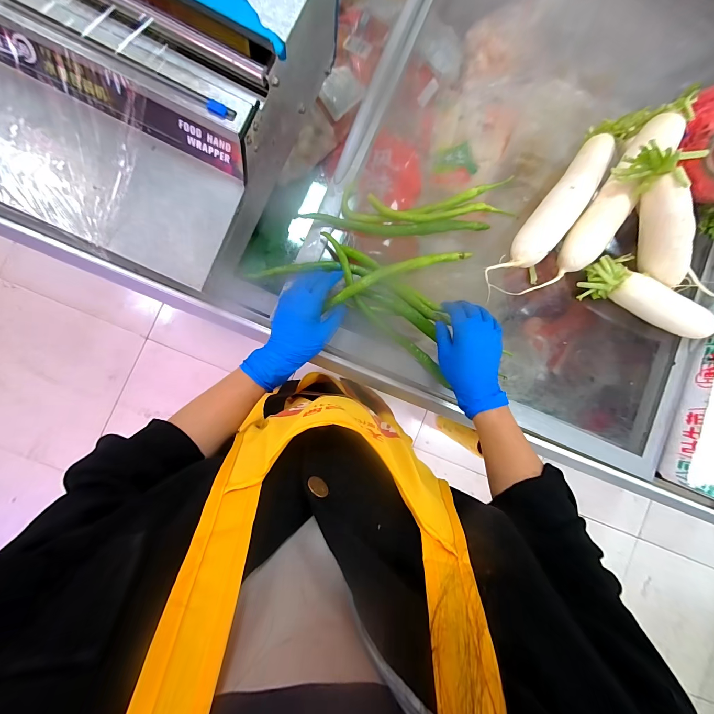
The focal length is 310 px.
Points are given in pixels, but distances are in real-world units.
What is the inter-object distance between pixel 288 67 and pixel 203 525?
47.5 centimetres

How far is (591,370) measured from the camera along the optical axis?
0.732m

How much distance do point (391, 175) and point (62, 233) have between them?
0.523 meters

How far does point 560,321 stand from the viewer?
0.724 m

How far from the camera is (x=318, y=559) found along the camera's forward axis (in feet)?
0.642

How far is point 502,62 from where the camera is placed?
2.259 feet

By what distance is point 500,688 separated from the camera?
0.143 meters

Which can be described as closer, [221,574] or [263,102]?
[221,574]

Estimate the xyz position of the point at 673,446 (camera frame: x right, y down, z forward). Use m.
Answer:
(0.539, 0.152, 0.527)

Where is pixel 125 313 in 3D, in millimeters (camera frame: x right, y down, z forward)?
(-922, -172, 1234)

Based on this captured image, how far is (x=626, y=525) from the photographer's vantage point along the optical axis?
165.9 centimetres

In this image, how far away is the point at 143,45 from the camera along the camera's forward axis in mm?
322

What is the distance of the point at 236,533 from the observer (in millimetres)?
181

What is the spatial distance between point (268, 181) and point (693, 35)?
0.970m

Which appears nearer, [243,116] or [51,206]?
[243,116]

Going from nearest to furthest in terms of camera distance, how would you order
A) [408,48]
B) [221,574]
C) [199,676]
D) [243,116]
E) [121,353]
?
[199,676] → [221,574] → [243,116] → [408,48] → [121,353]

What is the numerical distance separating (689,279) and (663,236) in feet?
0.342

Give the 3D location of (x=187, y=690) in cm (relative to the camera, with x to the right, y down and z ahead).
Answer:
(-6.8, 13.4, 12.5)

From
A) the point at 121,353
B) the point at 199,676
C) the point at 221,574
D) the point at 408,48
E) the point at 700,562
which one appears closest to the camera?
the point at 199,676

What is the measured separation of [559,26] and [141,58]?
0.843 m

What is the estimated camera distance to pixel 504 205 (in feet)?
2.239

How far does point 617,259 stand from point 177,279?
26.44 inches

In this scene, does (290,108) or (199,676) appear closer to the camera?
(199,676)
